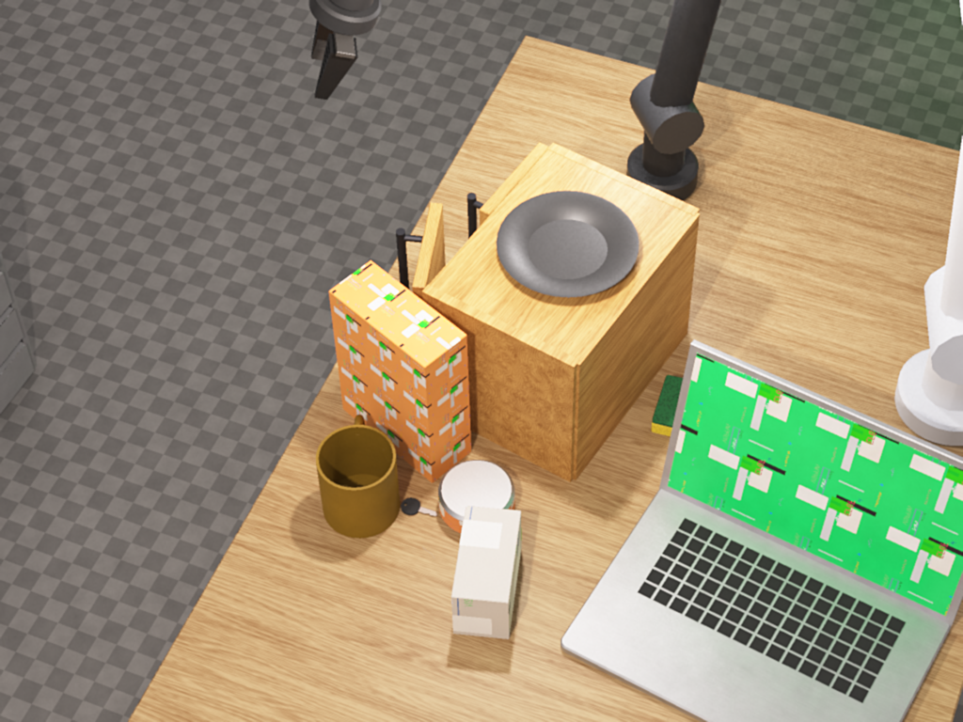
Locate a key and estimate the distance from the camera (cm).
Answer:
(415,508), 219.4 cm

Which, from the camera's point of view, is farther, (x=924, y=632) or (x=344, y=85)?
(x=344, y=85)

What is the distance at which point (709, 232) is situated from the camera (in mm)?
2447

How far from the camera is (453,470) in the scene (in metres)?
2.19

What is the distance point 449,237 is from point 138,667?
1015mm

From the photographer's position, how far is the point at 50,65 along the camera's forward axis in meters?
3.92

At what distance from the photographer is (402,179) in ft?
12.18

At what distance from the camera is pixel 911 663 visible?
205.2 cm

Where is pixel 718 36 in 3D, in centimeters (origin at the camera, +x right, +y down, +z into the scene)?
(47.6, -65.2, 394.0)

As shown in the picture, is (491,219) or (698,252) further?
(698,252)

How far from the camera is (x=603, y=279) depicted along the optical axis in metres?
2.11

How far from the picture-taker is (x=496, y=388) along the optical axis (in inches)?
85.40

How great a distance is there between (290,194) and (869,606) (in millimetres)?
1867

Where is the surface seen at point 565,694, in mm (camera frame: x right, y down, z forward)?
(88, 348, 2050)

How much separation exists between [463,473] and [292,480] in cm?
19.9

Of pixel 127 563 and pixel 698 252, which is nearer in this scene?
pixel 698 252

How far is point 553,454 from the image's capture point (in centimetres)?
219.6

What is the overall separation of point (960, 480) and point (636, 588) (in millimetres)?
368
